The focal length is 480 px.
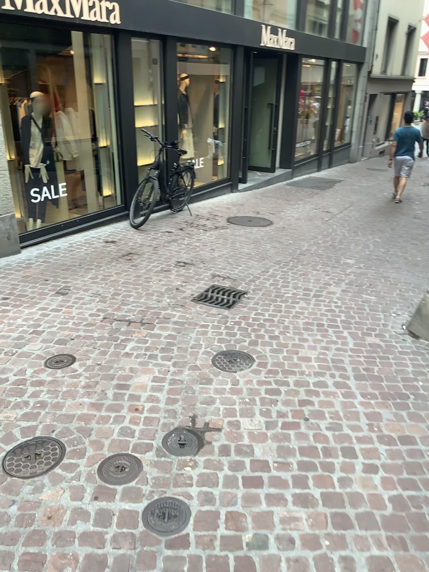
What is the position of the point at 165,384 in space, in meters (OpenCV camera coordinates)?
(-0.30, 0.65, 2.94)

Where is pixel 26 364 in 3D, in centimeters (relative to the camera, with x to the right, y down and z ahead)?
(-122, 55, 312)

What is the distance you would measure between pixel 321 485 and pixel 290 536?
0.33 metres

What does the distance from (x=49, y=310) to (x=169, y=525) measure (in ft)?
8.00

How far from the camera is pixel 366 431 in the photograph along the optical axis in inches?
98.6

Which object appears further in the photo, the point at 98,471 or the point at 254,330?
the point at 254,330

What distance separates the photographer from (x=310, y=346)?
343 centimetres

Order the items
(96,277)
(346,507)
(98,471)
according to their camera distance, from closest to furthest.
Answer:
1. (346,507)
2. (98,471)
3. (96,277)

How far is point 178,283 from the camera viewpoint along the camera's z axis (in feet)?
15.2

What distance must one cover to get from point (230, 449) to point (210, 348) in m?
1.08

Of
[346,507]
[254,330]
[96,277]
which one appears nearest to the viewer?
[346,507]

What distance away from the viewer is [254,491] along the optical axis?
6.93 feet

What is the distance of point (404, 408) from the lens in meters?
2.69

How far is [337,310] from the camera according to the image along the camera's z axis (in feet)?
13.3

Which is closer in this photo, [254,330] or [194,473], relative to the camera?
[194,473]

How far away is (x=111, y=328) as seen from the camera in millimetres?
3662

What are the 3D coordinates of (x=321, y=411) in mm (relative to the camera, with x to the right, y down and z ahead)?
(609, 739, 2674)

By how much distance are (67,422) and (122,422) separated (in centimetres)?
30

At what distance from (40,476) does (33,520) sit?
0.87 ft

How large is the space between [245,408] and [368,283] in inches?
96.8

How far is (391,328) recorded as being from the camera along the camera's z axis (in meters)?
3.71

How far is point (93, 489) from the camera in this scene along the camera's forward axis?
212 cm
